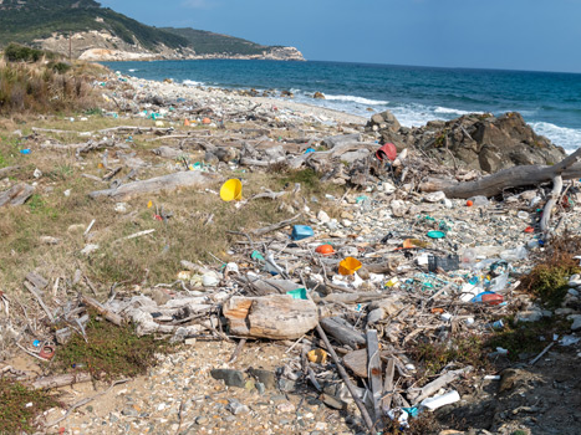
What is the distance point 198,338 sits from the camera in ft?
15.9

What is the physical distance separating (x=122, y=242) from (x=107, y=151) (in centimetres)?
476

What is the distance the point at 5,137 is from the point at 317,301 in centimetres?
868

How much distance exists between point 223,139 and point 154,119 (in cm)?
314

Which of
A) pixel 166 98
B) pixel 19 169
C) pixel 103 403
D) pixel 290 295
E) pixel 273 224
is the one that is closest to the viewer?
pixel 103 403

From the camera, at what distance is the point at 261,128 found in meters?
14.1

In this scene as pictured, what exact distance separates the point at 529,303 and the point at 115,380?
380 centimetres

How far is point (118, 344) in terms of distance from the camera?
15.1 feet

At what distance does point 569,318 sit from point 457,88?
5032cm

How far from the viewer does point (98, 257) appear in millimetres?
5945

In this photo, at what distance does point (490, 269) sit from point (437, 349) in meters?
2.09

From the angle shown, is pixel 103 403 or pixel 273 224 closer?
pixel 103 403

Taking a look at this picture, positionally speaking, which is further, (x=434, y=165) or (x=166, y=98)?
(x=166, y=98)

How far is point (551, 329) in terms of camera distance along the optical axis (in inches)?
184

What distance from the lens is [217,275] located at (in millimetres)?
5923

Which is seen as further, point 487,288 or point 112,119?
point 112,119

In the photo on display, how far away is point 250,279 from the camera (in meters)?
5.74

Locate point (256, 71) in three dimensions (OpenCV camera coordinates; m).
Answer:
(-4.30, -19.41, 73.04)

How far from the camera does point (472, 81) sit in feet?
228

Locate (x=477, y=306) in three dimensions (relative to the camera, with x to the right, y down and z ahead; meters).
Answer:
(1.82, 0.87, 5.15)

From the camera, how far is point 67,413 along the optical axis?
3.95m

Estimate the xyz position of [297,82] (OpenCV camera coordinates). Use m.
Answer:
(0.79, -12.63, 51.09)

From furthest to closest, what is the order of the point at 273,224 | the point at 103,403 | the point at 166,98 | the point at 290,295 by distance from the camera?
1. the point at 166,98
2. the point at 273,224
3. the point at 290,295
4. the point at 103,403
